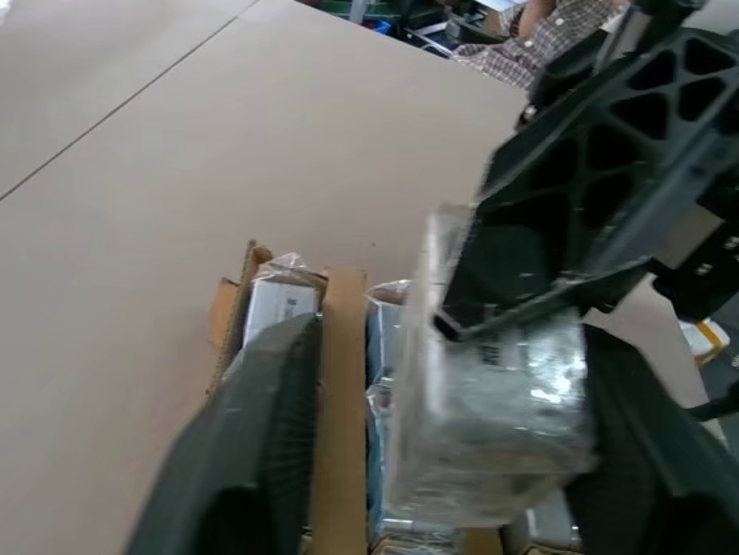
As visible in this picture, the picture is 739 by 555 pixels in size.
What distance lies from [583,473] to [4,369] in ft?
0.690

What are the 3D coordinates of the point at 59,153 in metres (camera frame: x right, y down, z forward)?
(-0.174, -0.070, 0.296)

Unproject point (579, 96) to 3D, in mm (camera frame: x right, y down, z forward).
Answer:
(33, -29, 83)

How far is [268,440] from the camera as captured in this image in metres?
0.067

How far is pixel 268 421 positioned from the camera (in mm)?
69

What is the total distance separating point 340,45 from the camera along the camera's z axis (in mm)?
532

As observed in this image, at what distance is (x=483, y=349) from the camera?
7.1 centimetres

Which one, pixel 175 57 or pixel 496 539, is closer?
pixel 496 539

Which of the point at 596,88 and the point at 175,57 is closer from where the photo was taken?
the point at 596,88

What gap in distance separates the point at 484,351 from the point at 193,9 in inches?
21.36

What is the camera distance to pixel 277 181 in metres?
0.327

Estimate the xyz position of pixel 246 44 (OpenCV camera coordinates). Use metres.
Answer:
(-0.111, -0.210, 0.478)

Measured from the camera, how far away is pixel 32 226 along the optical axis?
0.252 metres

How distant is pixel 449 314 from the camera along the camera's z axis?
0.230ft

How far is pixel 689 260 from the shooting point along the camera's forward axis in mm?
119

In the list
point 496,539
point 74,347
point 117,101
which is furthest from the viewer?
point 117,101

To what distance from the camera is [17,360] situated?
0.202m

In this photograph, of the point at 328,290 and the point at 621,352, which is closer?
the point at 621,352

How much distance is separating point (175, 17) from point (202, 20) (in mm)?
24

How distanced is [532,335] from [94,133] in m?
0.322

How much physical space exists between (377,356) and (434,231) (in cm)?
11.8

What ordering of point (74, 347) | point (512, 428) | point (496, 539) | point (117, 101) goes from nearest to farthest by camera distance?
1. point (512, 428)
2. point (496, 539)
3. point (74, 347)
4. point (117, 101)

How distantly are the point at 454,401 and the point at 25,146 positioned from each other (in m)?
0.315
